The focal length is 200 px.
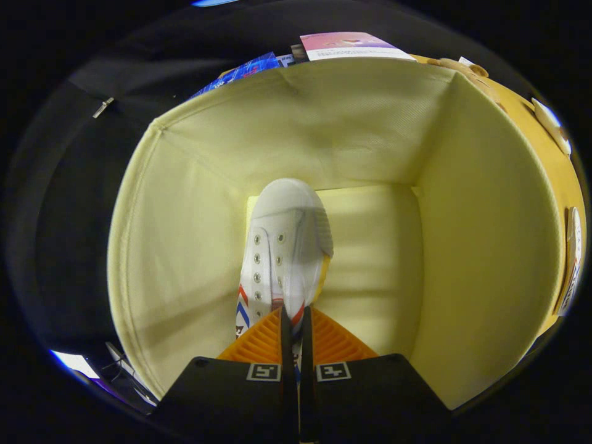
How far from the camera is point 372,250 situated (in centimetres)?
20.4

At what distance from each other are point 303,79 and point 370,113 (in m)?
0.053

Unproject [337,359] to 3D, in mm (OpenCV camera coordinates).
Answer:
(20, 74, 73)

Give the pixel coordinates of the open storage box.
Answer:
(169, 246)

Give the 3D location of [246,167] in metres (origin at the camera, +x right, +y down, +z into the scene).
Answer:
(-0.047, -0.060, 0.183)

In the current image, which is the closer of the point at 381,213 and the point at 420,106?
the point at 420,106

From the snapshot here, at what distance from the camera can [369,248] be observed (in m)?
0.206

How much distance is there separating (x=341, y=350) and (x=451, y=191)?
0.146 meters

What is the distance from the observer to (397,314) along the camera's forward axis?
18.0 centimetres

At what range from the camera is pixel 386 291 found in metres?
0.190

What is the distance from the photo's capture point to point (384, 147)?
147 millimetres

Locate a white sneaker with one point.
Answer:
(285, 246)

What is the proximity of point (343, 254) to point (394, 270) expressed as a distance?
0.198 feet

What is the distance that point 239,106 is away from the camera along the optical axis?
10.8 centimetres

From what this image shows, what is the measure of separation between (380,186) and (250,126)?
156 mm

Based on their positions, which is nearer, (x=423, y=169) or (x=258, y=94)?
(x=258, y=94)

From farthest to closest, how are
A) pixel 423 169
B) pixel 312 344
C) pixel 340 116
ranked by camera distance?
1. pixel 423 169
2. pixel 340 116
3. pixel 312 344

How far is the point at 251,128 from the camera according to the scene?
0.131m

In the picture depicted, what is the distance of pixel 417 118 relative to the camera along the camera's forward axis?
10.6 centimetres
